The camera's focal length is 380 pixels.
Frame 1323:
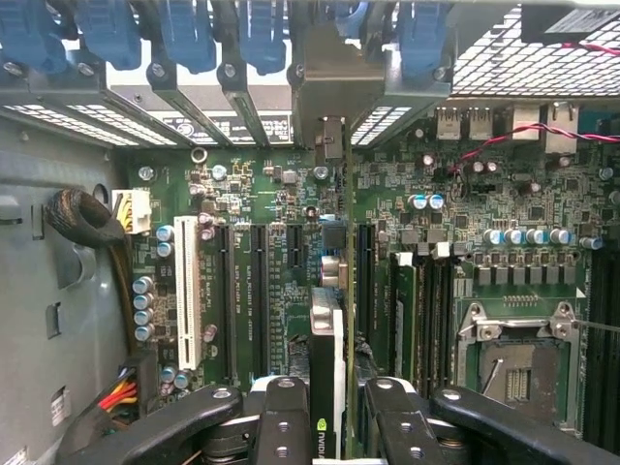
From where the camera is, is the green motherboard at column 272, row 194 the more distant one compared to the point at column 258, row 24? yes
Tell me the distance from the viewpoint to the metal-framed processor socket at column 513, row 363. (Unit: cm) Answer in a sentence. I'd estimate 23.1 cm.
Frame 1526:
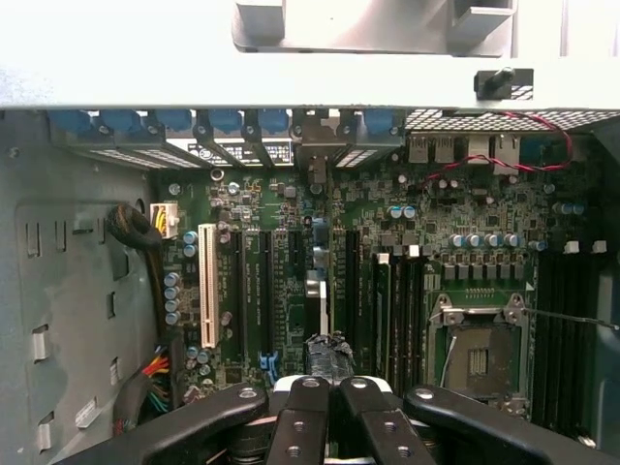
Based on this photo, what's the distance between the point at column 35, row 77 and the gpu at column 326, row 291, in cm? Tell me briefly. approx 15.9 cm
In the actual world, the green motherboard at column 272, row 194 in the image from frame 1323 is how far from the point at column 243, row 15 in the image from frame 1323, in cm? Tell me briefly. Close to 13.1 cm.
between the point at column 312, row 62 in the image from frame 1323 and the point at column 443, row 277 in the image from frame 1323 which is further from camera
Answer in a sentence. My answer is the point at column 443, row 277 in the image from frame 1323.
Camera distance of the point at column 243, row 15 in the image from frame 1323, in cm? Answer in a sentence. Its depth is about 9.4 cm.
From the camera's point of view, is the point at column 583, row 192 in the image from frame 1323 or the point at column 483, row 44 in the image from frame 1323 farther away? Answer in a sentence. The point at column 583, row 192 in the image from frame 1323 is the farther one.
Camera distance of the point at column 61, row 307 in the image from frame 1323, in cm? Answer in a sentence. Its depth is about 16.7 cm.
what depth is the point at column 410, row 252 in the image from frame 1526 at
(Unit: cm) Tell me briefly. Looks like 25.9 cm.
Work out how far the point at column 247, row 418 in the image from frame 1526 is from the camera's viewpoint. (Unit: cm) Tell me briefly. Roughly 9.3 cm from the viewpoint.
